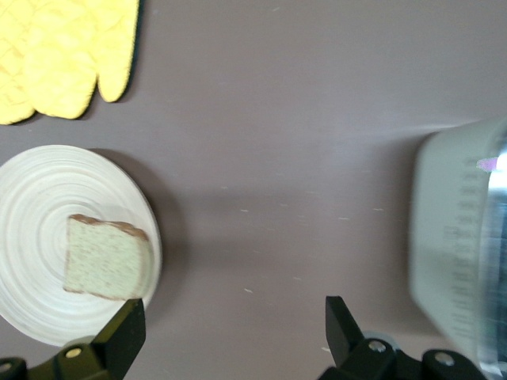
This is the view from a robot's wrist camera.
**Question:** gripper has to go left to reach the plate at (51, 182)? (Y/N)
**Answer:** Y

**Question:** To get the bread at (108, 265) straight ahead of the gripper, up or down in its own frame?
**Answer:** down

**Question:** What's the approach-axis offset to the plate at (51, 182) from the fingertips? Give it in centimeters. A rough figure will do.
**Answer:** 30cm

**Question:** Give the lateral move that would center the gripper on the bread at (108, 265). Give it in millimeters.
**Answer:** 203mm to the left

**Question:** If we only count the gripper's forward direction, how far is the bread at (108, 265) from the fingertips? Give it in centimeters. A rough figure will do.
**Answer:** 28cm

